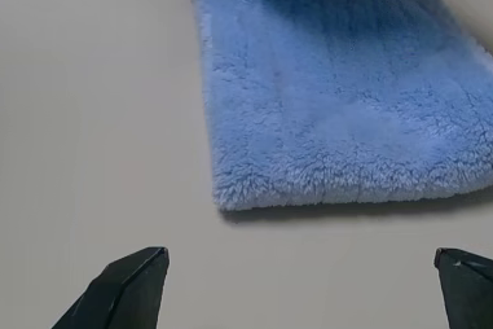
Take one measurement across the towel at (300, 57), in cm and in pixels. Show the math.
Real size ~ 12.3 cm
Opposite edges: (203, 63), (481, 47)
Apparent size = sqrt((481 - 203)**2 + (63 - 47)**2) = 278 px
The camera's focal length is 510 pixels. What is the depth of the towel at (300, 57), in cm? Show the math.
Distance = focal length * real size / apparent size = 510 * 12.3 / 278 = 22.6 cm
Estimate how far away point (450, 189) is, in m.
0.188
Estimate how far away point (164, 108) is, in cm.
22.6
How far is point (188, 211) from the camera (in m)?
0.190
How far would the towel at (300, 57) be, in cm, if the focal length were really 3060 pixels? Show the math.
Distance = focal length * real size / apparent size = 3060 * 12.3 / 278 = 135.4 cm
